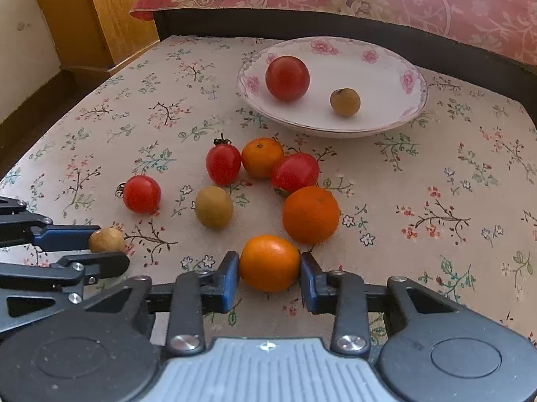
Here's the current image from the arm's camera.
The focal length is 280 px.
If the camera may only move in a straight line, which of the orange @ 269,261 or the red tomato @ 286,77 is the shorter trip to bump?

The orange

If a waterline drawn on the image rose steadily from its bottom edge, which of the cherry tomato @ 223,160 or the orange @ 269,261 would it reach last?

The cherry tomato

